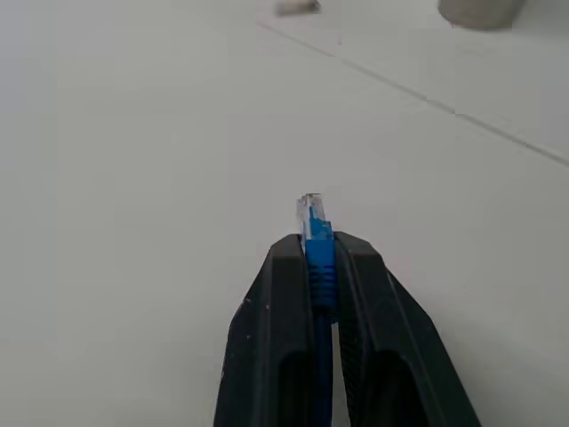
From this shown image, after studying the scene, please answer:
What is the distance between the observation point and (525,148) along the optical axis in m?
0.17

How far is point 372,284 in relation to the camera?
0.226ft

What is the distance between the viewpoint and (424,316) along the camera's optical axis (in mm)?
66

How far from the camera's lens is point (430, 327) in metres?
0.06

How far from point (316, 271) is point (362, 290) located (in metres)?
0.02

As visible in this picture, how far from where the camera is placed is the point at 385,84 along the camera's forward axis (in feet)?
0.65

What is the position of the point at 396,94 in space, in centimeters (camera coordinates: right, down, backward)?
(6.5, -6.5, -19.2)

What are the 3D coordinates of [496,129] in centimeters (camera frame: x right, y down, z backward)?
(11.0, -4.2, -17.6)

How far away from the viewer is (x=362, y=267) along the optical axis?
0.240 ft

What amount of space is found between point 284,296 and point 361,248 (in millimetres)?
25

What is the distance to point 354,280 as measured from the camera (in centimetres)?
7.0

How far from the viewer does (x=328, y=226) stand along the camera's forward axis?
93mm

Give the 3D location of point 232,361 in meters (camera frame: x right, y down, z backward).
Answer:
(-0.008, 0.026, -0.060)

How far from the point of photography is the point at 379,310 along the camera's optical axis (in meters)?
0.06
